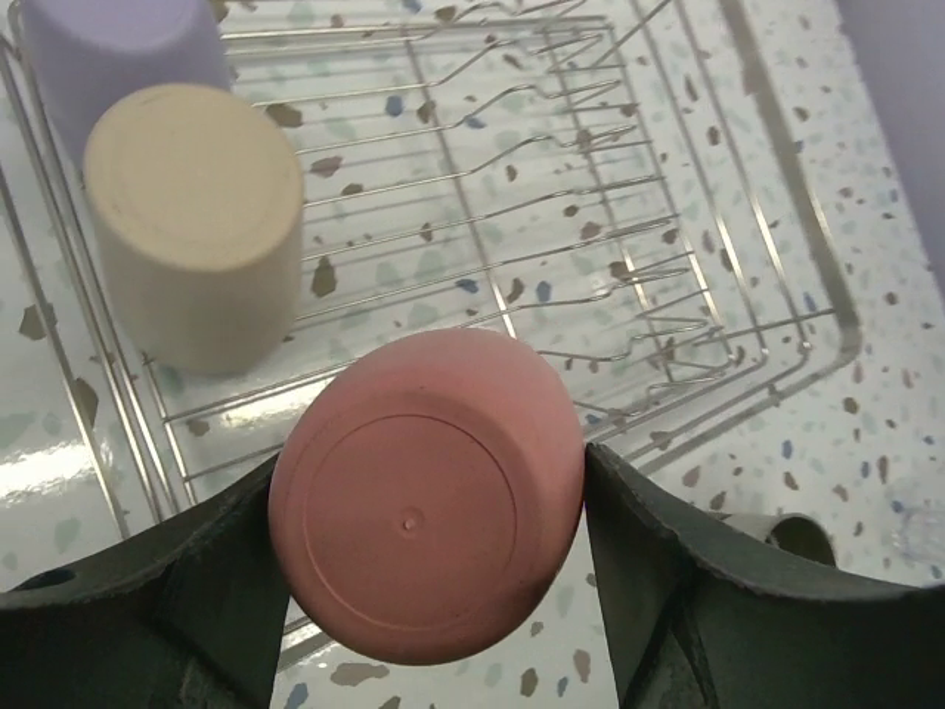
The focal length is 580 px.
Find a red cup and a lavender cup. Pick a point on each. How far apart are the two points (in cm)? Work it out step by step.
Red cup: pixel (428, 480), depth ≈ 10.1 cm
Lavender cup: pixel (93, 50), depth ≈ 18.6 cm
Offset in the image plane ≈ 16.9 cm
Depth offset = 18.6 − 10.1 = 8.5 cm
Straight-line distance = √(offset in the image plane² + depth offset²) = √(16.9² + 8.5²) = 18.9 cm
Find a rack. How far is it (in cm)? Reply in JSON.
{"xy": [499, 183], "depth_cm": 39.9}
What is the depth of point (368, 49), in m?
0.37
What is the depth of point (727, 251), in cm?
48.1
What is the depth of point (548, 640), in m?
0.36
